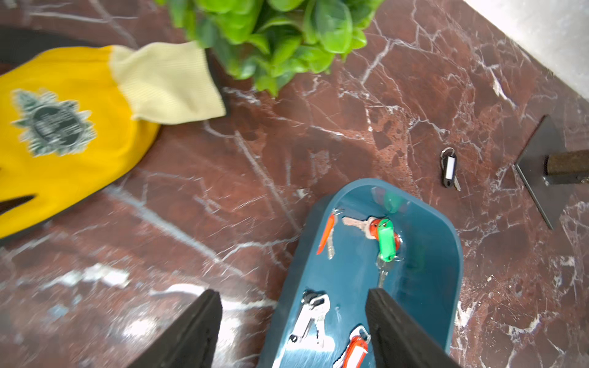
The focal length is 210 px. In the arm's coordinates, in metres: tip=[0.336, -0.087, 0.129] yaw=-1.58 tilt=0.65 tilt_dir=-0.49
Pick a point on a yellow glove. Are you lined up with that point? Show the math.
Yellow glove: pixel (63, 127)
Spot straight below the gripper: (254, 247)
Error right in the picture ~ -0.143 m
Error up in the picture ~ 0.094 m
Picture right, in the arm's axes = (cos(yaw), sin(yaw)) = (cos(-1.58), sin(-1.58)) = (-0.009, -1.000)
Picture up, in the arm's axes = (-sin(yaw), cos(yaw)) = (1.000, -0.009)
Move = error right * picture right + error up * picture up = -0.143 * (-0.009, -1.000) + 0.094 * (1.000, -0.009) = (0.095, 0.142) m
New position = tip + move = (0.336, -0.087) + (0.095, 0.142) = (0.431, 0.055) m
Length of the move = sqrt(0.095**2 + 0.142**2) = 0.171 m
Lined up (within 0.02 m)? 0.171 >= 0.02, so no
